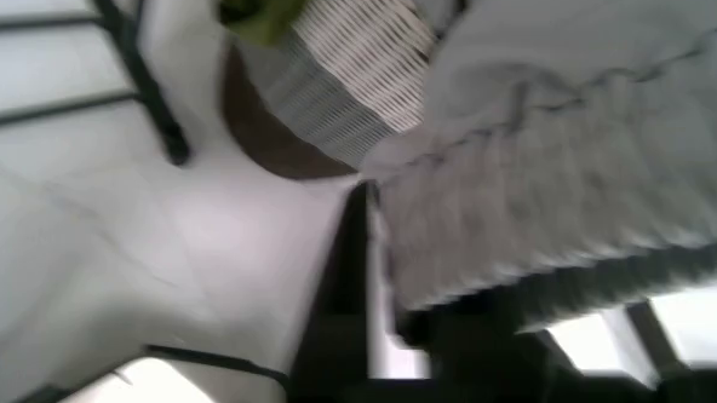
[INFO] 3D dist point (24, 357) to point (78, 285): 104 millimeters
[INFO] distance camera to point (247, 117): 681 millimeters
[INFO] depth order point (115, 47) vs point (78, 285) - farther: point (115, 47)
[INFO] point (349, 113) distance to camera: 539 millimeters
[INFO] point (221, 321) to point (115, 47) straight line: 501 millimeters
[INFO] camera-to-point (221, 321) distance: 651 millimeters
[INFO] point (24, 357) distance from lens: 504 millimeters
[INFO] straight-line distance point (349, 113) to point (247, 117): 231 millimeters
